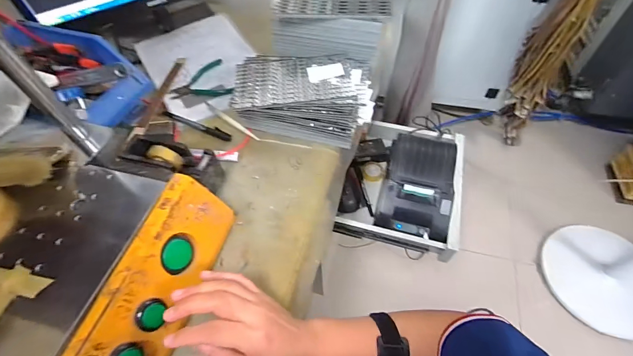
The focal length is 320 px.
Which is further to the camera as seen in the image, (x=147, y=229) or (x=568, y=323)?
(x=568, y=323)

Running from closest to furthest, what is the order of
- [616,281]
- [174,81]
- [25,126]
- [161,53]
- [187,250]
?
[187,250] → [25,126] → [174,81] → [161,53] → [616,281]

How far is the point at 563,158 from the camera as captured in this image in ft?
4.52

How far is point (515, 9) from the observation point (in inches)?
44.78

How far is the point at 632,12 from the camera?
114.4cm

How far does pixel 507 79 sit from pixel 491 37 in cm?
17.6

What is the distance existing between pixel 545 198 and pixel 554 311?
18.96 inches

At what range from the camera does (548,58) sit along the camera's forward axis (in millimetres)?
997

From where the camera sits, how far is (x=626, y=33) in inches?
46.35

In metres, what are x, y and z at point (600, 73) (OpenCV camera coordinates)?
(1.153, -0.422, 1.281)

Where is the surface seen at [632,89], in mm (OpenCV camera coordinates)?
(1170, -327, 1171)

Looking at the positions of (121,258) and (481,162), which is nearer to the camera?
(121,258)

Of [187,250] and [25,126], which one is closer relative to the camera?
[187,250]

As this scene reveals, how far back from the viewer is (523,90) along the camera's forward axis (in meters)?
1.11

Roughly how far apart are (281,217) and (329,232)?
0.299 feet

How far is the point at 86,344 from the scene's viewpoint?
29.0 centimetres

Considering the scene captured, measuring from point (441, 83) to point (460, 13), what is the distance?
30.4 cm

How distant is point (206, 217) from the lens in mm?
404

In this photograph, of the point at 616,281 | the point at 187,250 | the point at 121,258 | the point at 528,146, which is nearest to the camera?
the point at 121,258

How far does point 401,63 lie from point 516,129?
0.55m

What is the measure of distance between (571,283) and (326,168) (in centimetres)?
109.9

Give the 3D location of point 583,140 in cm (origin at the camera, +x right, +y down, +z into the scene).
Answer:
(116.5, -16.3, 138.0)

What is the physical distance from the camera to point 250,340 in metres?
0.29
